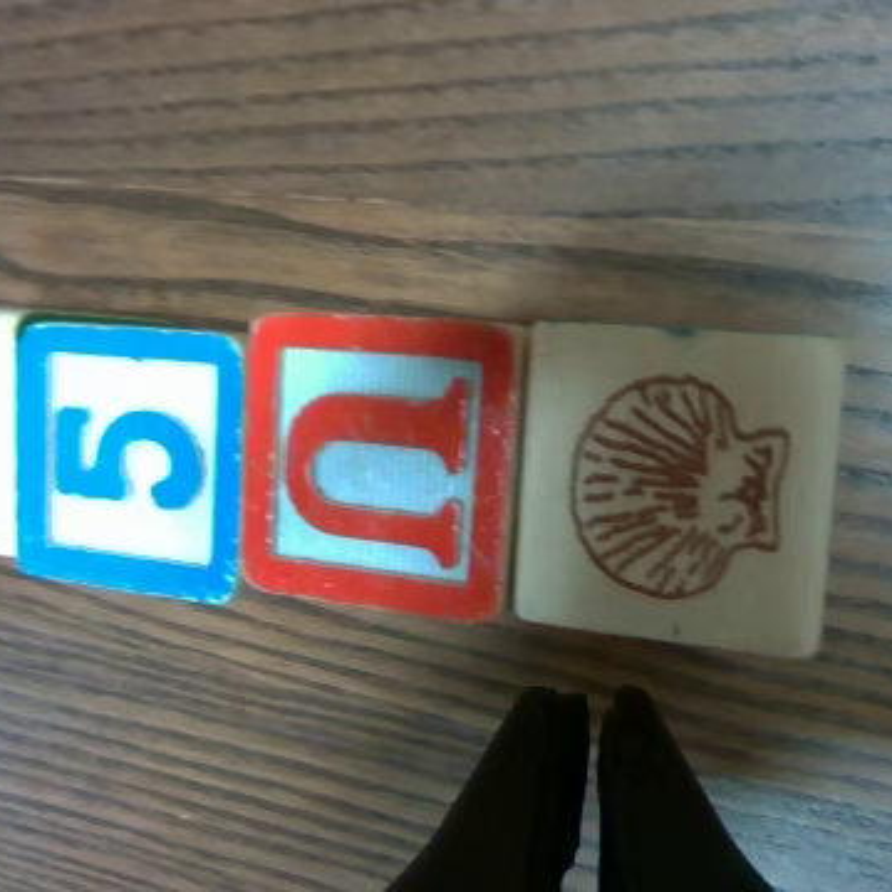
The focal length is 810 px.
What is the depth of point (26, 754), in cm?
13.4
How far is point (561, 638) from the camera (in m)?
0.11
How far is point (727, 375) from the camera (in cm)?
7.4
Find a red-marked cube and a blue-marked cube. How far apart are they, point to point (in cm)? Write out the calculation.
Red-marked cube: at (382, 395), depth ≈ 8.2 cm
Blue-marked cube: at (130, 392), depth ≈ 8.9 cm
Offset across the image ≈ 3.0 cm
Depth offset = 8.9 - 8.2 = 0.7 cm
Total distance = sqrt(offset across the image^2 + depth offset^2) = sqrt(3.0^2 + 0.7^2) = 3.1 cm
